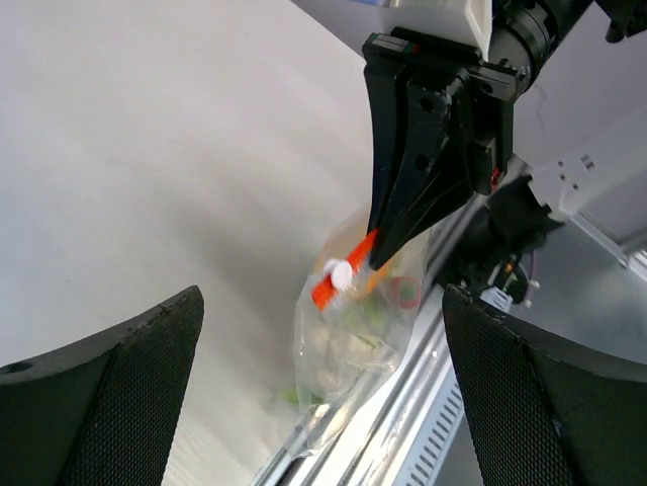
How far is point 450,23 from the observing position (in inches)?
6.76

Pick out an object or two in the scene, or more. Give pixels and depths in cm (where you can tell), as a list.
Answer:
- bag [349, 348]
- slider [338, 271]: 21.3 cm

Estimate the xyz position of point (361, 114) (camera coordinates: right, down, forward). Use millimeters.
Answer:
(60, -228, 688)

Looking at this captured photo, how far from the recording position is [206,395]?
1.249 feet

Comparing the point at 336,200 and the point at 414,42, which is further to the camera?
the point at 336,200

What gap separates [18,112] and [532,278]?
2.428 ft

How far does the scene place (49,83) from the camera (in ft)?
1.610

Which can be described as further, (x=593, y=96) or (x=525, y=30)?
(x=593, y=96)

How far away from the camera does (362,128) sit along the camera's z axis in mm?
671

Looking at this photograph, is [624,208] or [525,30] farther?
[624,208]

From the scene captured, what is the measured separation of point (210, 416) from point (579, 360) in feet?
1.193

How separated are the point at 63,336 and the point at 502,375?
0.393 metres

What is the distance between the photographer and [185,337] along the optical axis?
13.1 cm

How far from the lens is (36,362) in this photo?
3.15 inches

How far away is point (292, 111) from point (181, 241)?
294mm

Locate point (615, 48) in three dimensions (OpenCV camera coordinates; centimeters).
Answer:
(44.6, -30.6, 60.6)

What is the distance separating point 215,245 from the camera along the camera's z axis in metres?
0.464

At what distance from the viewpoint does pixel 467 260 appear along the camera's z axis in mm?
582
